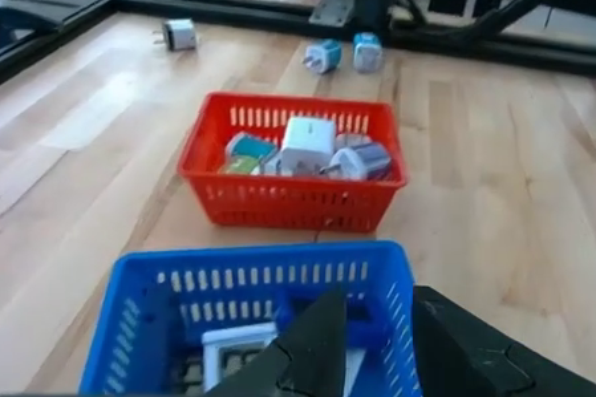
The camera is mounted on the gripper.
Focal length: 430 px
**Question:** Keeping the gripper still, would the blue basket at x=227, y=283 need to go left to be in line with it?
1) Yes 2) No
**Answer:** 2) No

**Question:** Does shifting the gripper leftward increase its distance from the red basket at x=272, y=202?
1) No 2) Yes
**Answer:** 1) No

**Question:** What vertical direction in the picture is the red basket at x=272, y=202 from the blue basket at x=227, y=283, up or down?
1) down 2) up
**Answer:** 2) up

